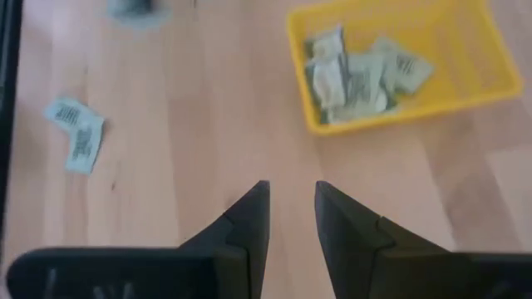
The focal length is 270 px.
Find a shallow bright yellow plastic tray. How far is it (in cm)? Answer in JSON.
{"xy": [444, 29], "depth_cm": 24.3}
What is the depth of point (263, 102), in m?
0.271
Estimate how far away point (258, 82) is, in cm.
27.7
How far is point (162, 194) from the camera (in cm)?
25.9
